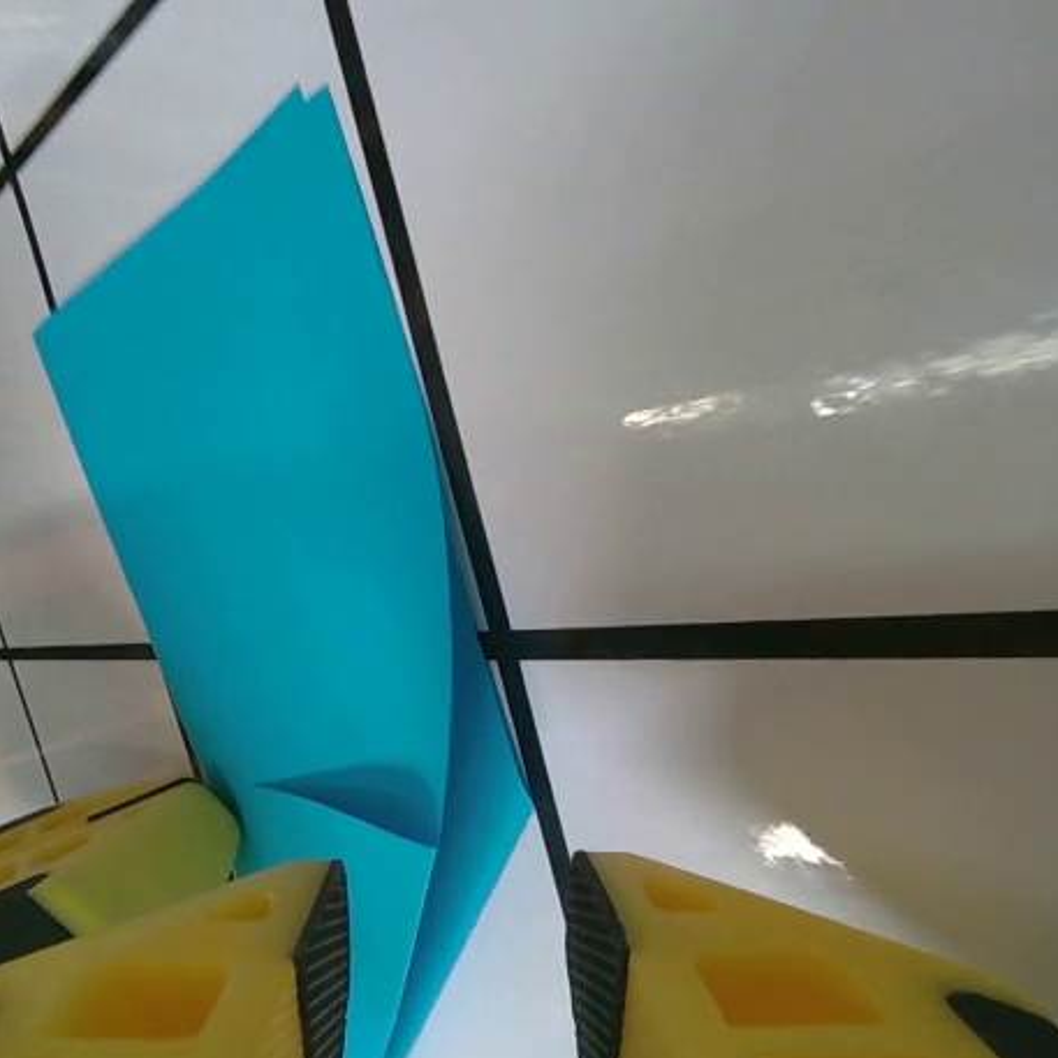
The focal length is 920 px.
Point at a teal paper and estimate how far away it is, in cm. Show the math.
Location: (232, 371)
Edges: (180, 207), (433, 999)
Size in pixels = sqrt((433 - 180)**2 + (999 - 207)**2) = 831 px
True size ~ 13.4 cm
Distance from the camera = focal length * true size / size in pixels = 920 * 13.4 / 831 = 14.8 cm
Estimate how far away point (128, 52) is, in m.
0.139
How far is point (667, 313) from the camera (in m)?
0.088
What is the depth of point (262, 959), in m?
0.069
